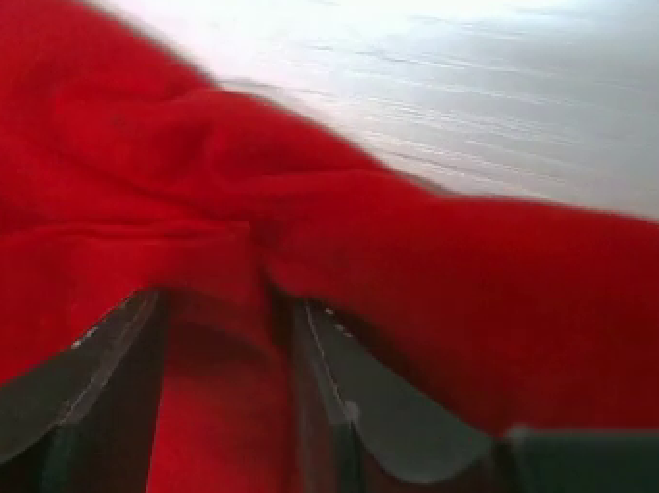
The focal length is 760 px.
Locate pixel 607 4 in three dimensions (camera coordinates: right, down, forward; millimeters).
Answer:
(42, -37, 119)

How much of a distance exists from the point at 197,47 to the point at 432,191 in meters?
0.054

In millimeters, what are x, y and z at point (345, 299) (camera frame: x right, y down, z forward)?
(3, 10, 142)

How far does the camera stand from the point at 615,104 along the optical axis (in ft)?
0.406

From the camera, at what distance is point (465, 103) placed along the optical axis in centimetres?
13.2

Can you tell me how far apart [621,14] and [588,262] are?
0.128ft

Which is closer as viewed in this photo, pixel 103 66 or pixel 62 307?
pixel 103 66

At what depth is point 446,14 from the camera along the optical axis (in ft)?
0.420

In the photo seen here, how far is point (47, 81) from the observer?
0.150m

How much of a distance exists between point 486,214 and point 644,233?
0.024m

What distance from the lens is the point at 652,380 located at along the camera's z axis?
0.428 ft

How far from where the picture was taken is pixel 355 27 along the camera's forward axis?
13.5cm

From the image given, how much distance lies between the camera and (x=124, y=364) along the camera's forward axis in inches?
4.16

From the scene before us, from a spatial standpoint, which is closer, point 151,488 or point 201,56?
point 201,56

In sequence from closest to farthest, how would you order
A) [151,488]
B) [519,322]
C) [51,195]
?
[519,322] → [51,195] → [151,488]

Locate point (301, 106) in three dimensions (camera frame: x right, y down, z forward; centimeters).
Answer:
(-0.6, -2.7, 14.4)

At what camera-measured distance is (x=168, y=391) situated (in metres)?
0.168

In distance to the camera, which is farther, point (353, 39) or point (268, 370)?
point (268, 370)

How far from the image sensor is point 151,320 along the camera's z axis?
0.131 m

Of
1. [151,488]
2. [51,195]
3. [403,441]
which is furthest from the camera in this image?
[151,488]

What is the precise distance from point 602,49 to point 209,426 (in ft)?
0.366

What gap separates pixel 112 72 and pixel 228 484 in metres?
0.098
